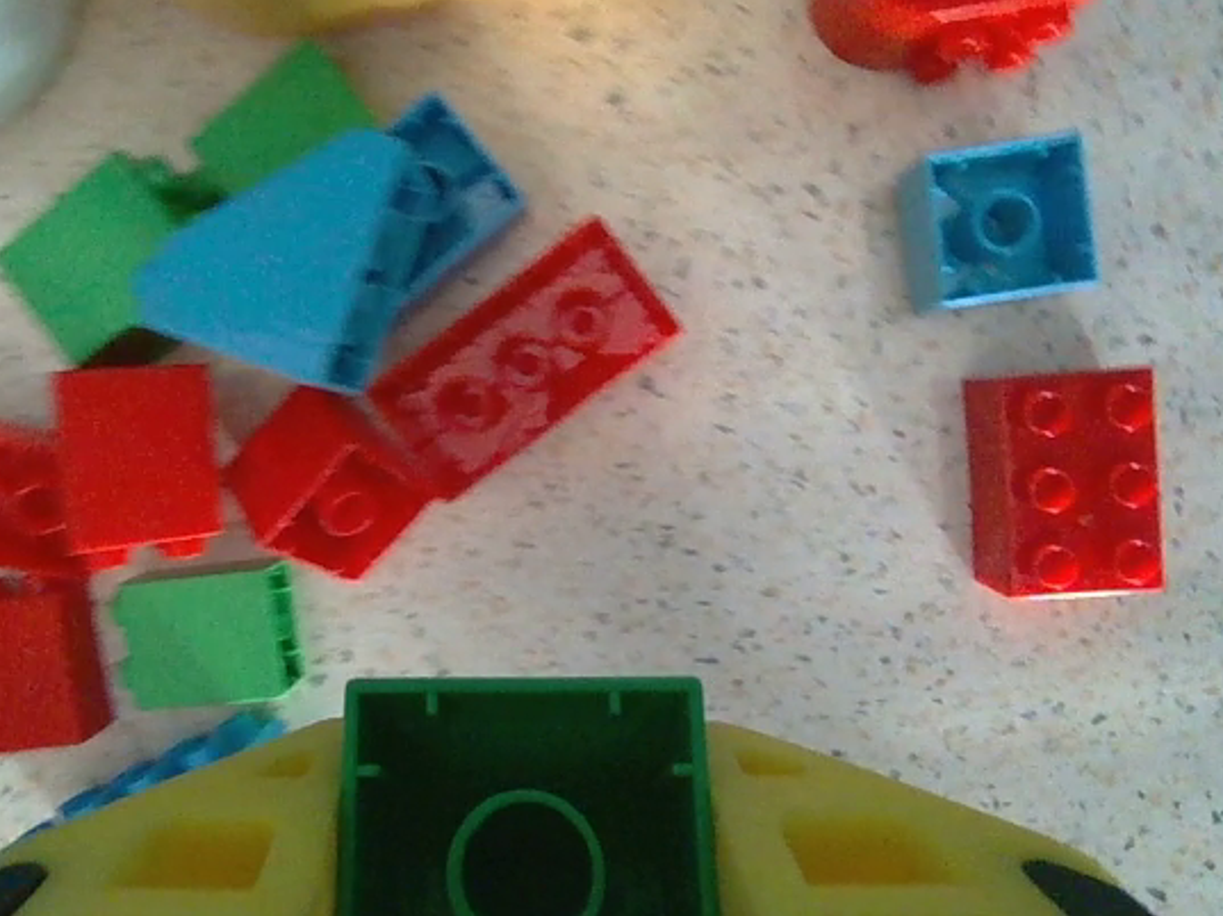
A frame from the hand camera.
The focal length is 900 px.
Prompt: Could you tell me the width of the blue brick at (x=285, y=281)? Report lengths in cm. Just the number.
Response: 4.3

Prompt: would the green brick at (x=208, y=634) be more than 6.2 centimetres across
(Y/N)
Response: N

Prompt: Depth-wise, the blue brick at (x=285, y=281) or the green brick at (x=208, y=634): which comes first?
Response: blue brick

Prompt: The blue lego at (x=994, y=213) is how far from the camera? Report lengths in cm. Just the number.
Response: 18.7

